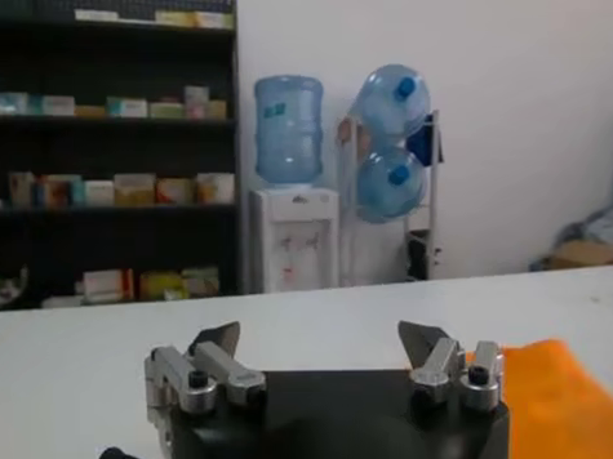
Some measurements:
Ranking the surface at (421, 234) and the surface at (106, 288) by distance from the camera, which comes out farther?

The surface at (421, 234)

Estimate how far from the lens the surface at (377, 263) is.

2.06 m

Is distance camera to the surface at (469, 279) smaller than 0.9 m? Return a boolean.

True

